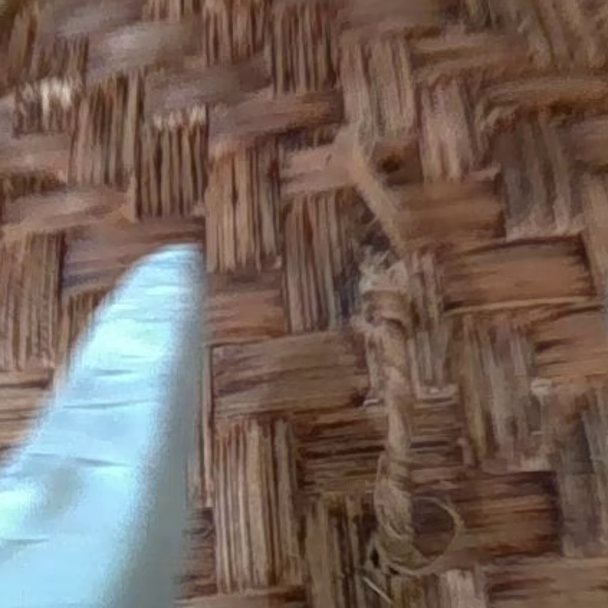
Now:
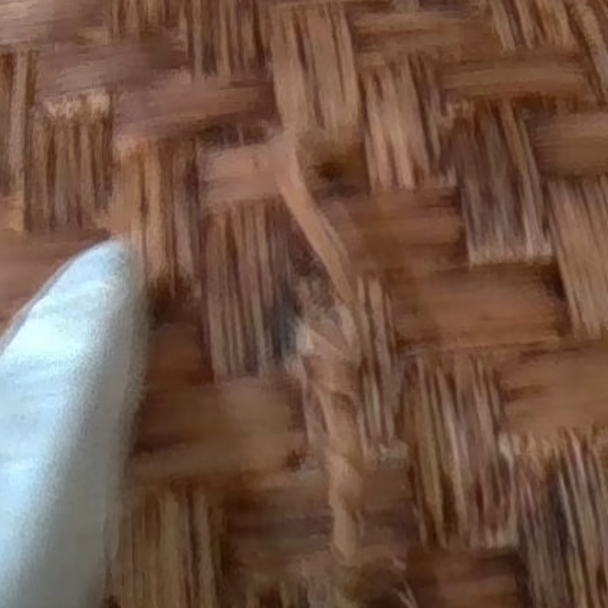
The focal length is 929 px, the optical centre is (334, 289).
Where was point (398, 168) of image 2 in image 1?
[448, 163]
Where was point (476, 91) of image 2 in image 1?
[516, 100]
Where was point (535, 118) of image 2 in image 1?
[566, 121]
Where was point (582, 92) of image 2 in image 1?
out of view
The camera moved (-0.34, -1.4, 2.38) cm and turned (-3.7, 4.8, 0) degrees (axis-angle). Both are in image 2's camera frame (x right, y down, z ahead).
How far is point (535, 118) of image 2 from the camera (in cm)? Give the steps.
Match in image 1: (566, 121)
Lens distortion: small
Corrected for the turn = (566, 121) rotated by (3.7, -4.8, 0) degrees = (487, 62)
Disparity in y = 62 - 118 = -56 px
Pixels from centre = 62 - 289 = -227 px
Depth = (focal length * move down - pixels from centre * move ahead) / disparity = (929 * (-1.4) - (-227) * 2.38) / (-56) = (-1300.6 - (-540.26)) / (-56) = -760.34 / (-56) = 13.6 cm
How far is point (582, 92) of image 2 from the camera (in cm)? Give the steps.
Match in image 1: out of view, so can't triangulate
Depth ≈ 14.8 cm
